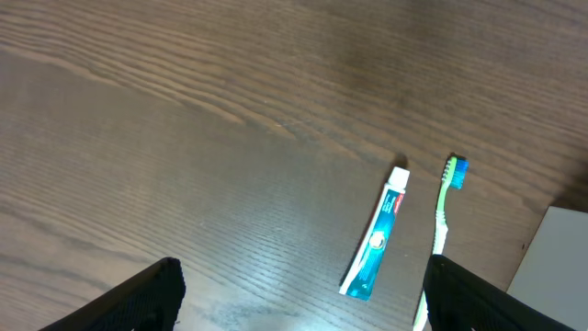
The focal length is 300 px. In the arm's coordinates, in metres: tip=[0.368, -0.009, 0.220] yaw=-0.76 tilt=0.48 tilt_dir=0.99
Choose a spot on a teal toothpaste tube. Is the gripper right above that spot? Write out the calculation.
Teal toothpaste tube: pixel (360, 277)
Where the gripper would land: (314, 201)
Error right in the image ≈ 0.050 m
Error up in the image ≈ -0.076 m
Image right, in the arm's axes = (cos(yaw), sin(yaw)) = (cos(-0.76), sin(-0.76)) = (0.725, -0.689)
Image up, in the arm's axes = (-sin(yaw), cos(yaw)) = (0.689, 0.725)
Move = error right × image right + error up × image up = 0.050 × (0.725, -0.689) + (-0.076) × (0.689, 0.725) = (-0.016, -0.090) m
New position = tip + move = (0.368, -0.009) + (-0.016, -0.090) = (0.352, -0.099) m
Length of the move = √((-0.016)² + (-0.090)²) = 0.091 m
Lined up (within 0.02 m)? 0.091 ≥ 0.02, so no
